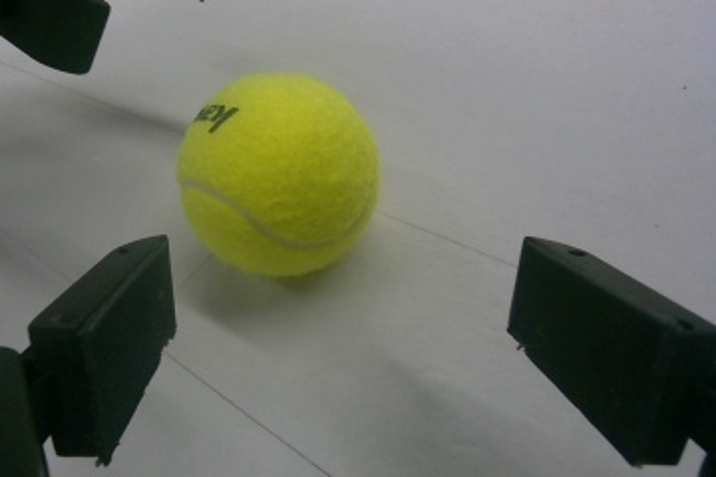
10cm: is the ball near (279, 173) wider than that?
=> nope
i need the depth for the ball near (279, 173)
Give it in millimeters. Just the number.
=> 115
